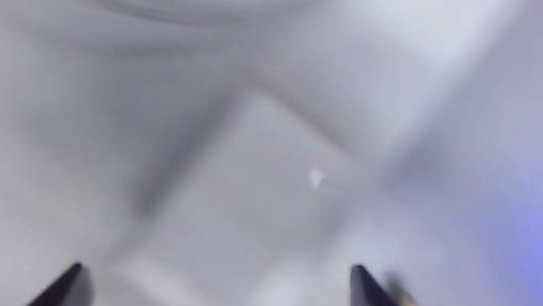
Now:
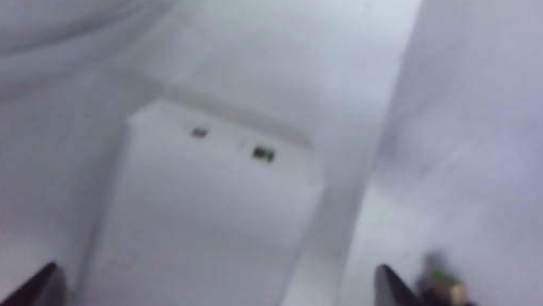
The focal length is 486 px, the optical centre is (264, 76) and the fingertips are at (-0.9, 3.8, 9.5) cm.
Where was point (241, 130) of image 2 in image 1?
[305, 120]
